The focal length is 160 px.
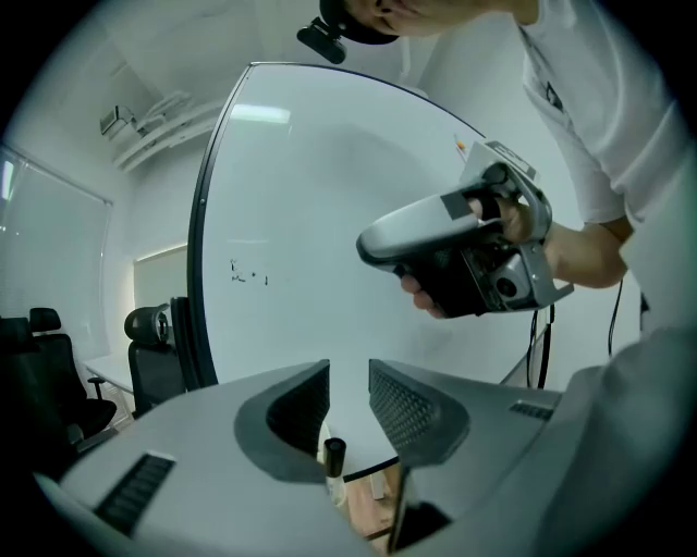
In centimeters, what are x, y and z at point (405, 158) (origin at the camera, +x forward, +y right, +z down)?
(25.6, 10.5, -22.3)

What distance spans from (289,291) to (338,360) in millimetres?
101

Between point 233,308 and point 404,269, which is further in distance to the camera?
point 233,308

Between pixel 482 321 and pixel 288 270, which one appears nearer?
pixel 288 270

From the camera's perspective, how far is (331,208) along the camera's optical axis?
0.203 metres

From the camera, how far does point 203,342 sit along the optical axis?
0.139 metres

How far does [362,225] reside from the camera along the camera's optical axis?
8.41 inches

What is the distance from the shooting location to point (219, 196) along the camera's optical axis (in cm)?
15.8

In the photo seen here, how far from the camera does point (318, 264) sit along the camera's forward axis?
0.191 metres

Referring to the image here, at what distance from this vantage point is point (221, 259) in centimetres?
15.5

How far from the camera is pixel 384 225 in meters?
0.097

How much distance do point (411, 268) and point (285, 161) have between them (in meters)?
0.215

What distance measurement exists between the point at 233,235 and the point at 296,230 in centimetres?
7.4

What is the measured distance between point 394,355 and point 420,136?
44.2 centimetres

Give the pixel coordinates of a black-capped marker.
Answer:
(333, 457)

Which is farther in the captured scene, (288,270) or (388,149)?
(388,149)

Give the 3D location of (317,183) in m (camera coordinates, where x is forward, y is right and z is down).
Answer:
(0.201, -0.043, -0.128)

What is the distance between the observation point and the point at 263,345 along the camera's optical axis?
0.161m
